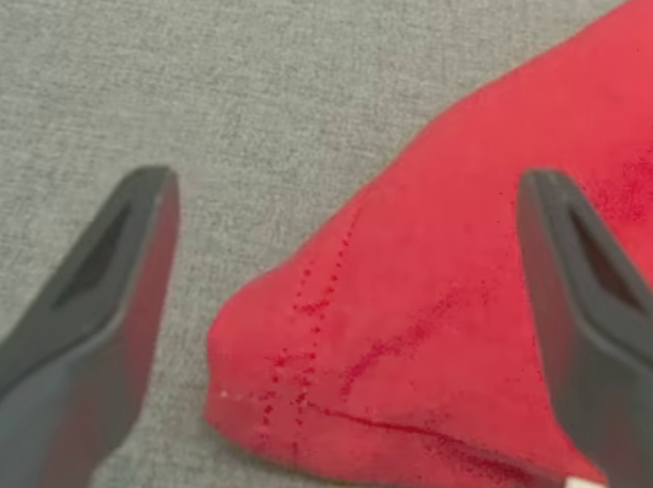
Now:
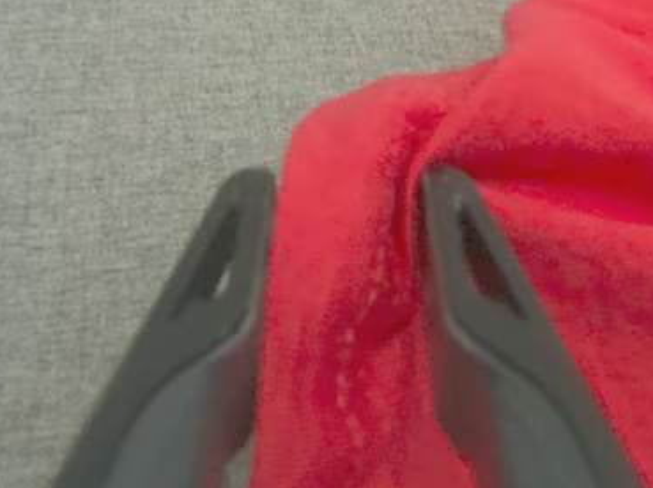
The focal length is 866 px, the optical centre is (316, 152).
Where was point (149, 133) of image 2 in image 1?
out of view
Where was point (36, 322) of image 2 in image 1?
[408, 69]
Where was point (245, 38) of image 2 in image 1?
out of view
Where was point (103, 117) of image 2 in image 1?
out of view
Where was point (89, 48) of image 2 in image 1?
out of view
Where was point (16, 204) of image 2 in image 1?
[391, 11]
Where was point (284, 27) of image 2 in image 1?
out of view
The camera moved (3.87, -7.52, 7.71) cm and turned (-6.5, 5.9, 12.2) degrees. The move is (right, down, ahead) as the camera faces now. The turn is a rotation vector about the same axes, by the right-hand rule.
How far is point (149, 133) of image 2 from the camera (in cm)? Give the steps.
In image 1: out of view, so can't triangulate
Estimated depth ≈ 16.7 cm
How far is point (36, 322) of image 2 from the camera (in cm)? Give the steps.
In image 1: (408, 69)
Lens distortion: small
With the camera's turn undone = (408, 69) rotated by (6.5, -5.9, -12.2) degrees = (290, -39)
Shift in y = -39 - 322 = -361 px
Pixels from centre = -39 - 152 = -191 px
Depth = (focal length × move down - pixels from centre × move ahead) / shift = (866 × (-7.52) - (-191) × 7.71) / (-361) = (-6512.32 - (-1472.61)) / (-361) = -5039.71 / (-361) = 14.0 cm
